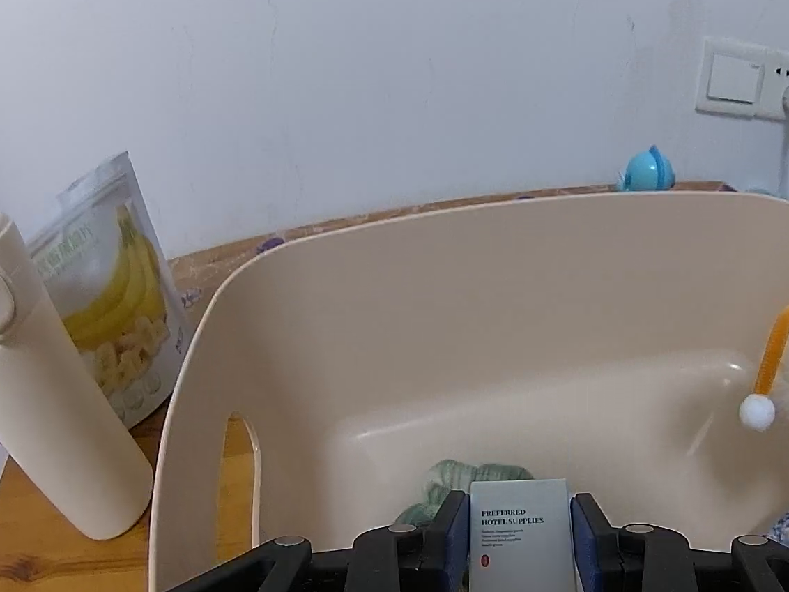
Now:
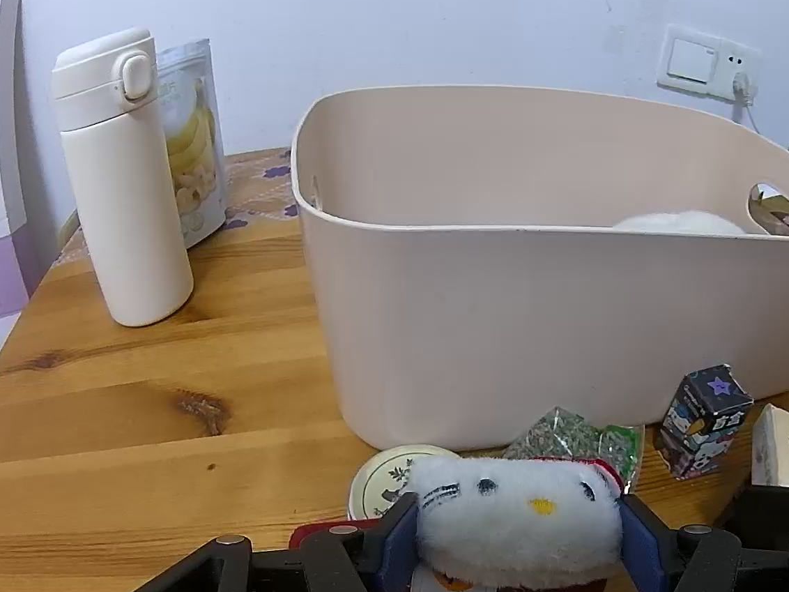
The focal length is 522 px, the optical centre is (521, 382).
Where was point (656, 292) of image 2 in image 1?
out of view
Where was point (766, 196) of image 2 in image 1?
out of view
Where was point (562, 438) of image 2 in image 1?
out of view
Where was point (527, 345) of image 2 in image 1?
out of view
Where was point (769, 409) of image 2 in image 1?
out of view
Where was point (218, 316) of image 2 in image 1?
hidden
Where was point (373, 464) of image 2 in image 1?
out of view
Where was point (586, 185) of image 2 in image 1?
[620, 315]
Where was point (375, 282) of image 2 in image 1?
out of view
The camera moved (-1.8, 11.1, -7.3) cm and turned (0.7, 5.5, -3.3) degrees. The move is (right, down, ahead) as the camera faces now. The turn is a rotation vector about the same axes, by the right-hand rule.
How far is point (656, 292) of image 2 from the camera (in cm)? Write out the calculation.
In image 1: out of view, so can't triangulate
Depth by eye ≈ 17.4 cm
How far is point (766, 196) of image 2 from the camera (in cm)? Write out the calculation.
In image 1: out of view, so can't triangulate
Depth by eye ≈ 31.9 cm
